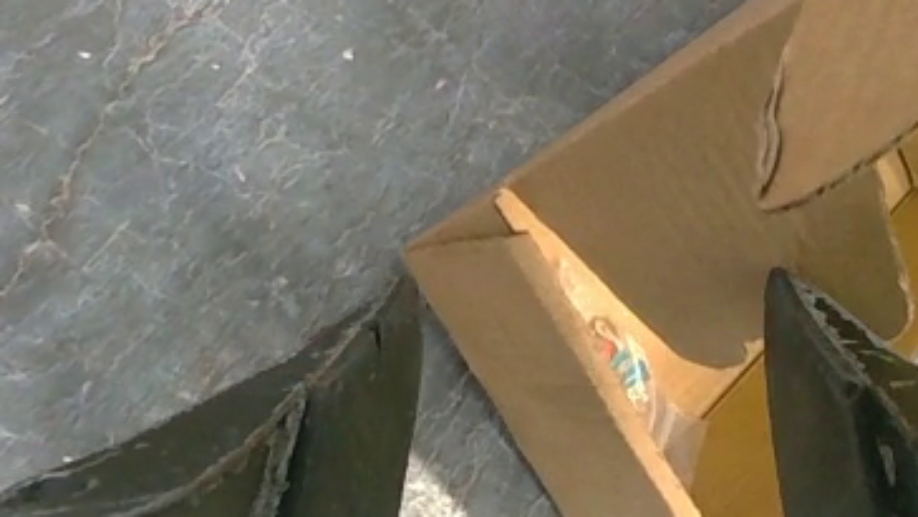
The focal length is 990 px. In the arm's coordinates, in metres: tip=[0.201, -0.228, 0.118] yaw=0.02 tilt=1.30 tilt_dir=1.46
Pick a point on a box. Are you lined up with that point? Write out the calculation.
Box: at (848, 137)
Going straight down, the gripper lands at: (587, 300)
Offset right in the image ≈ -0.008 m (measured in the arm's xy plane; from this camera angle, the point appears right of the landing spot)
Offset up in the image ≈ -0.004 m
Image right, in the arm's axes = (cos(yaw), sin(yaw)) = (cos(0.02), sin(0.02)) = (1.000, 0.020)
Image up, in the arm's axes = (-sin(yaw), cos(yaw)) = (-0.020, 1.000)
Move = offset right × image right + offset up × image up = -0.008 × (1.000, 0.020) + (-0.004) × (-0.020, 1.000) = (-0.008, -0.004) m
Target = tip + move = (0.201, -0.228) + (-0.008, -0.004) = (0.193, -0.232) m
Length of the move = √((-0.008)² + (-0.004)²) = 0.009 m
Lined up (within 0.02 m)? 0.009 < 0.02, so yes
